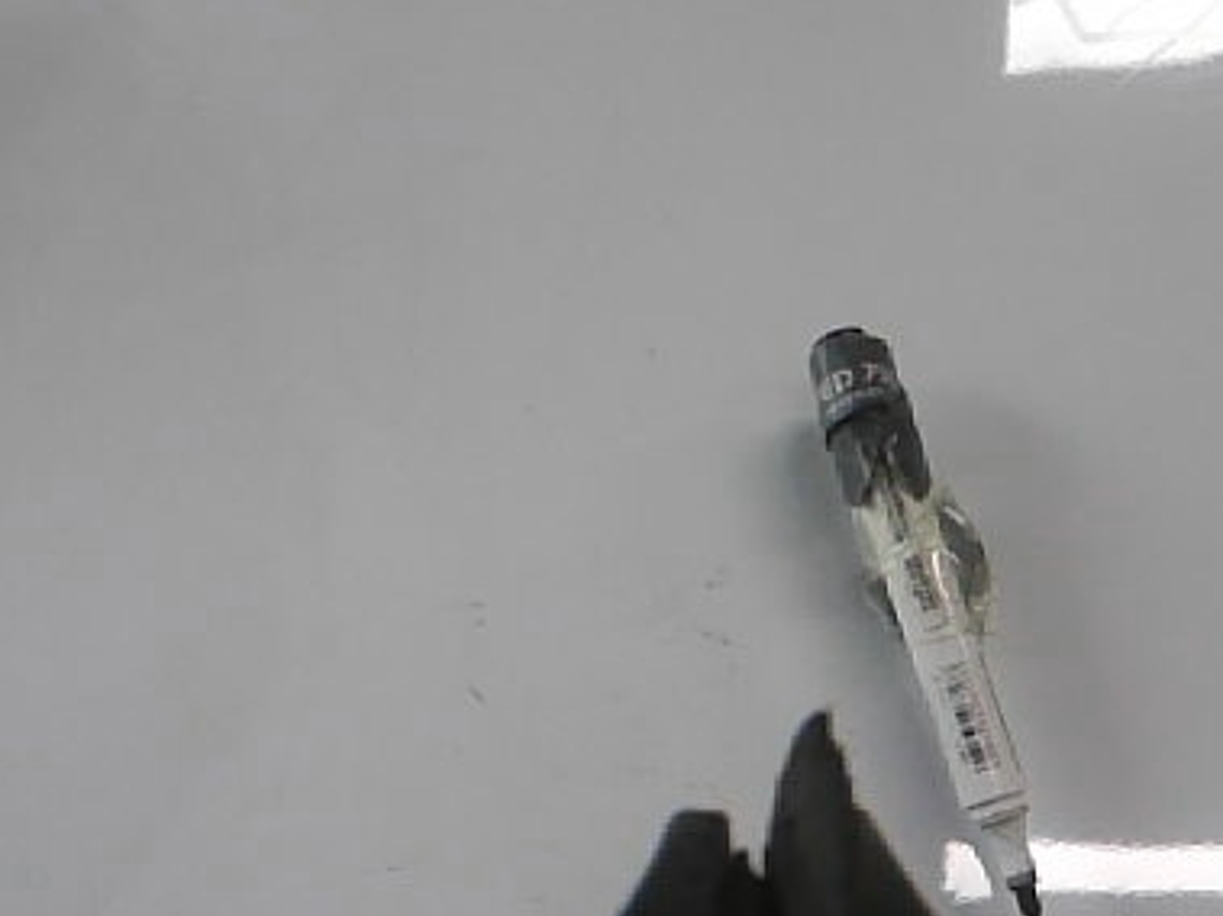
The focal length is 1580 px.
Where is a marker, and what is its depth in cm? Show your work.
Location: (921, 549)
Edges: (833, 332), (1024, 811)
Size in pixels = sqrt((1024 - 833)**2 + (811 - 332)**2) = 516 px
Physical size ~ 11.5 cm
Depth = focal length * physical size / size in pixels = 1580 * 11.5 / 516 = 35.2 cm
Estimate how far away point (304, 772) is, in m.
0.368
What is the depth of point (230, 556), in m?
0.380
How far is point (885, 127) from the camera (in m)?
0.400
